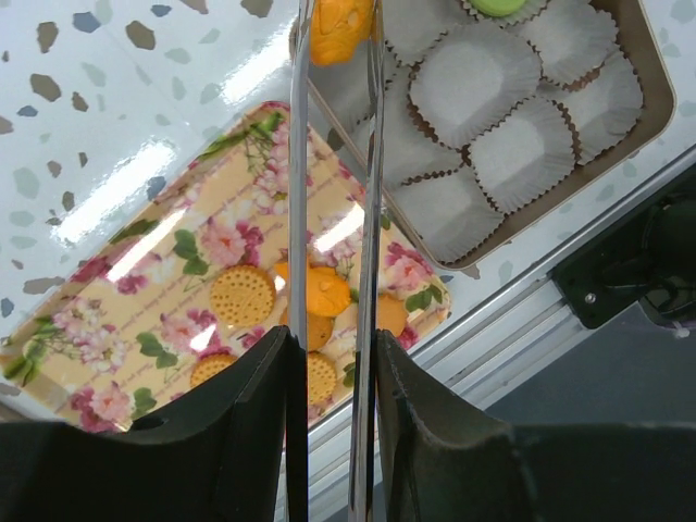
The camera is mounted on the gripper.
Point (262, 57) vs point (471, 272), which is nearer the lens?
point (262, 57)

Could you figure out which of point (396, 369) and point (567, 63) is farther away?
point (567, 63)

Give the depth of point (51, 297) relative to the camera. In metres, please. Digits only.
0.300

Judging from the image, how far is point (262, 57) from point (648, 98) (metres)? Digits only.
0.260

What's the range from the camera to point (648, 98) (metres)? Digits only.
0.281

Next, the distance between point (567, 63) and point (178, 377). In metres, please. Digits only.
0.370

